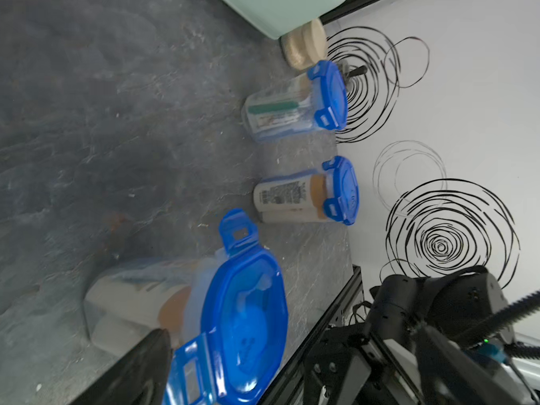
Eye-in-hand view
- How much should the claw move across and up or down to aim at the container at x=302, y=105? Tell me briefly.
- 1.6 cm right and 1.4 cm up, then it's aligned.
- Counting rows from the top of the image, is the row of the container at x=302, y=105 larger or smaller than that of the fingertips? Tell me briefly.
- The row number is smaller for the container at x=302, y=105.
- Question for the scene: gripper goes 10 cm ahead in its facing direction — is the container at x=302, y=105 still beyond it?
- yes
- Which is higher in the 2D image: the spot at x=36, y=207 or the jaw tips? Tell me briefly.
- In the 2D image, the spot at x=36, y=207 appears higher than the jaw tips.
